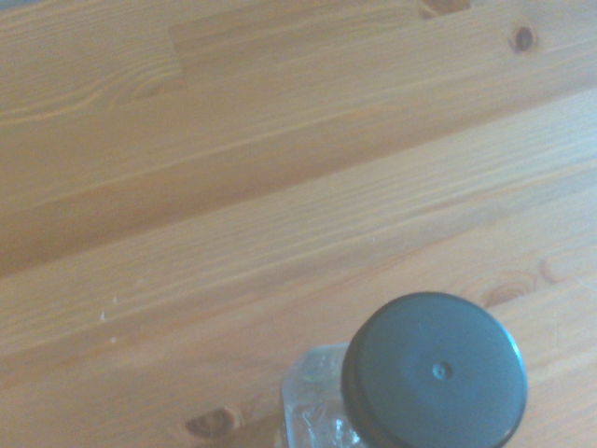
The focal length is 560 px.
Query: Depth order question: does the spot at (566, 420) come after the spot at (184, 34) going away from the camera? Yes or no?
Result: no
Query: please estimate depth for the spot at (476, 49)
Result: Its depth is about 37.8 centimeters.
Query: For this image, determine the depth of the spot at (33, 46).
Result: It's roughly 35.8 centimeters from the lens.
Query: Distance from the spot at (184, 34) to the spot at (566, 420)?
Result: That's roughly 32.5 centimeters.
Query: Give me the range from the camera to the spot at (80, 356).
Result: It's 30.8 centimeters away.
